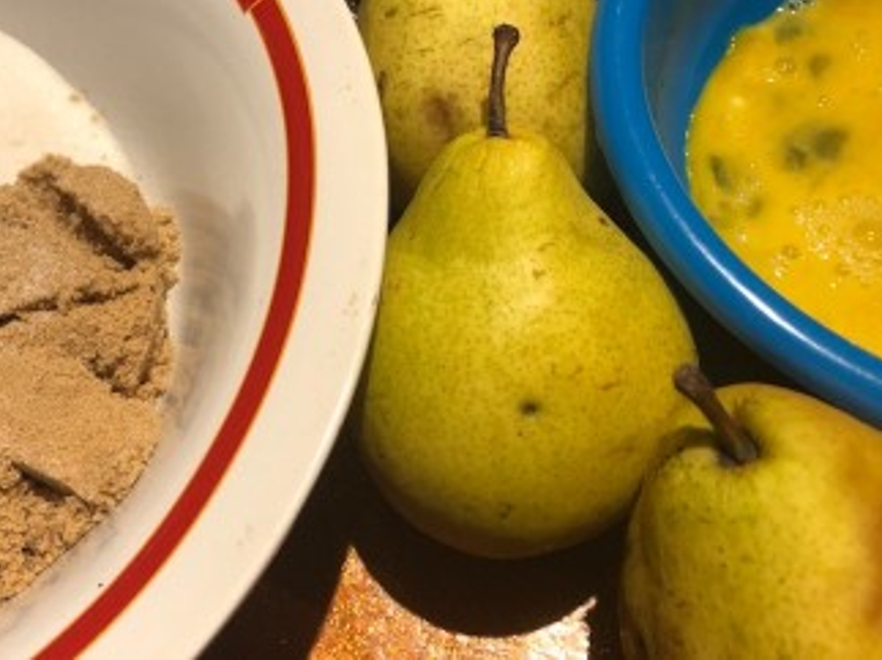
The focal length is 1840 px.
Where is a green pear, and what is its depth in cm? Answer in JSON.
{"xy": [514, 350], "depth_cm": 38.5}
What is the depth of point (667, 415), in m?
0.393
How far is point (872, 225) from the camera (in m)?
0.425
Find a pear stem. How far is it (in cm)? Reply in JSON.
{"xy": [498, 80], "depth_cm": 39.5}
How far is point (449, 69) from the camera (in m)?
0.424
